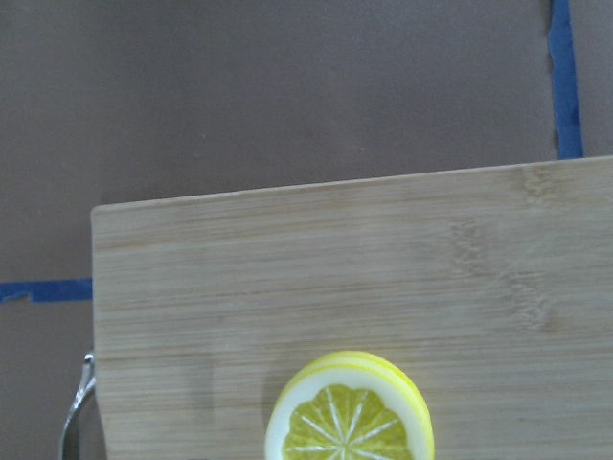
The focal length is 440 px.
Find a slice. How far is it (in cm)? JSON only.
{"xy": [350, 407], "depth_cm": 15.9}
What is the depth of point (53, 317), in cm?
21.2
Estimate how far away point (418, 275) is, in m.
0.176
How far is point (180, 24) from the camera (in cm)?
21.5
